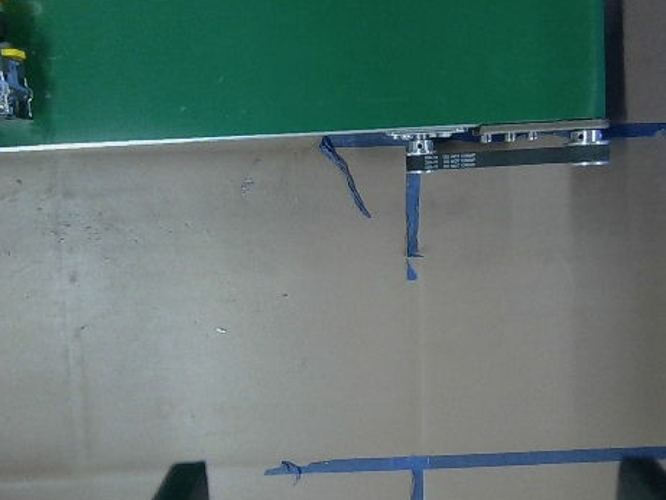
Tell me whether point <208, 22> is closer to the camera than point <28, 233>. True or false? true
